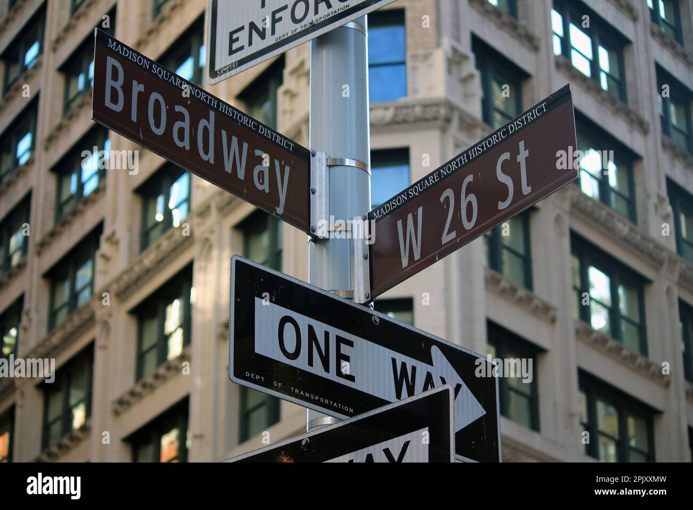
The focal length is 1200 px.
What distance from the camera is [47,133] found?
121ft

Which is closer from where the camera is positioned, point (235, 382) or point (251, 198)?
point (235, 382)

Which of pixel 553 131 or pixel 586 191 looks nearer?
pixel 553 131

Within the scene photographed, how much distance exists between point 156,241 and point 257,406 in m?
6.33

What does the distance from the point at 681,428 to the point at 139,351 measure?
1333 cm

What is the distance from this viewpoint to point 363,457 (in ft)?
15.8

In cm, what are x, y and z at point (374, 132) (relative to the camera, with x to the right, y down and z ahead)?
(56, -245, 2397)

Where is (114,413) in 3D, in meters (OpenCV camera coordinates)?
(-5.71, 3.91, 29.59)

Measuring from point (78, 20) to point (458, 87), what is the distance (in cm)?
1634

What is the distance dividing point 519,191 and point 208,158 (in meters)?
1.51

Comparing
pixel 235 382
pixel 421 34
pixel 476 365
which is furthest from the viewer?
pixel 421 34

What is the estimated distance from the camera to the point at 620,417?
89.7ft

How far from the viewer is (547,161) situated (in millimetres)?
5574

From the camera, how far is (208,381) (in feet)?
85.8

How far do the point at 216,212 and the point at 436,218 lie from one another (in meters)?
21.5

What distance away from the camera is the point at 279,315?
5207mm

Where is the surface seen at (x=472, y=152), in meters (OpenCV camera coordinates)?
(0.61, -0.50, 5.84)

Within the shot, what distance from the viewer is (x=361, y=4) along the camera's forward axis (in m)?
6.04

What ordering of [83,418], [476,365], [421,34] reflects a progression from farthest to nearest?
[83,418], [421,34], [476,365]

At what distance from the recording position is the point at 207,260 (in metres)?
27.2

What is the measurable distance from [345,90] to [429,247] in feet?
3.44

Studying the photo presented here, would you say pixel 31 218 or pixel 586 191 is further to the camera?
pixel 31 218

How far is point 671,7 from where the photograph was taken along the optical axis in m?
35.2
